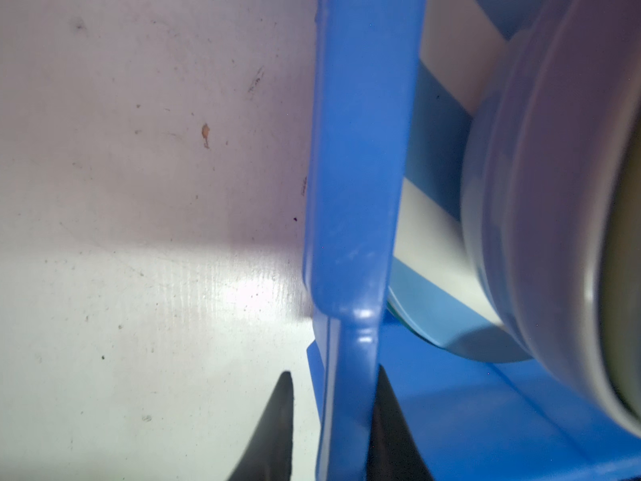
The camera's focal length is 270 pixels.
### You're trying to reach the blue bin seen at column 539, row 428. Move left or right? Reply in plain English.
To reach the blue bin, the hand has to go right.

### Range to the blue bin? Reply in plain English.
The camera is separated from the blue bin by 11.5 centimeters.

### To aim at the blue bin, must I shift up or down in what my camera sees? Reply in plain English.
In my own camera frame, to point at the blue bin I have to go down.

